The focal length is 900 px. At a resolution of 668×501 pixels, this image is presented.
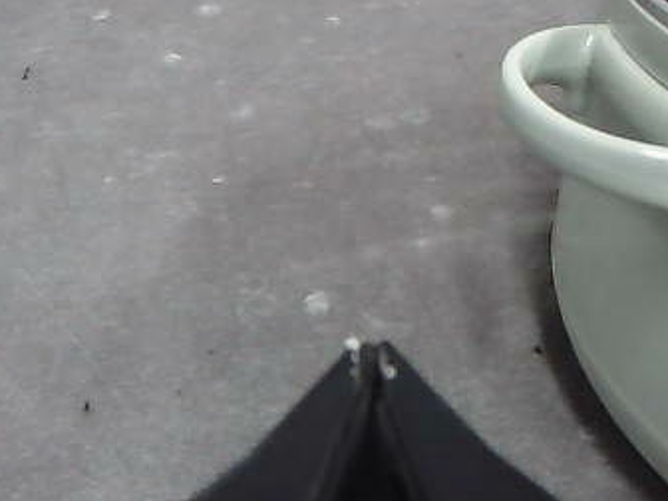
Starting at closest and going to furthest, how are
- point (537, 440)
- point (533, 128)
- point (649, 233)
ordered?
point (533, 128) < point (649, 233) < point (537, 440)

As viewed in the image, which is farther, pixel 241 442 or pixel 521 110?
pixel 241 442

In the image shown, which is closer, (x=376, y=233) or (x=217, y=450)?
(x=217, y=450)

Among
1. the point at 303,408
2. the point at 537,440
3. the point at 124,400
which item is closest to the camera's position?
the point at 303,408

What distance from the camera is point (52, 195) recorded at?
15.45 inches

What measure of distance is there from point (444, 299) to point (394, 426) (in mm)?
226

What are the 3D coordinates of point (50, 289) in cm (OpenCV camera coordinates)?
(-10.5, 1.4, 34.2)

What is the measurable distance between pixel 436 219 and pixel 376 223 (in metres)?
0.024

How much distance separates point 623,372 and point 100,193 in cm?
24.3

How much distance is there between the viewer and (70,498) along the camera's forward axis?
266mm

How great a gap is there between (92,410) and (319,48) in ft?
0.904

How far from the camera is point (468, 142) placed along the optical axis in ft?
1.354

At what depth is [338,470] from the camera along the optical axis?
3.79 inches

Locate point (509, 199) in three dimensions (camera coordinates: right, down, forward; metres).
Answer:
(0.074, -0.021, 0.374)

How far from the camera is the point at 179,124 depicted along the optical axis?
1.439 feet

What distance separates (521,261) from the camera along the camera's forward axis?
13.47 inches

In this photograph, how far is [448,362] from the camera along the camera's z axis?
0.302 metres

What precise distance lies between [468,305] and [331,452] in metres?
0.232

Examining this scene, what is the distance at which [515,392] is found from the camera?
28.9 centimetres

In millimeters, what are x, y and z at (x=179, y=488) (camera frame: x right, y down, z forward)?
(-44, 68, 267)

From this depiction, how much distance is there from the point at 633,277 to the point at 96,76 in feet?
1.143

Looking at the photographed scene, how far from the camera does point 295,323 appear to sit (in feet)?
1.051

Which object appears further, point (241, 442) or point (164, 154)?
point (164, 154)
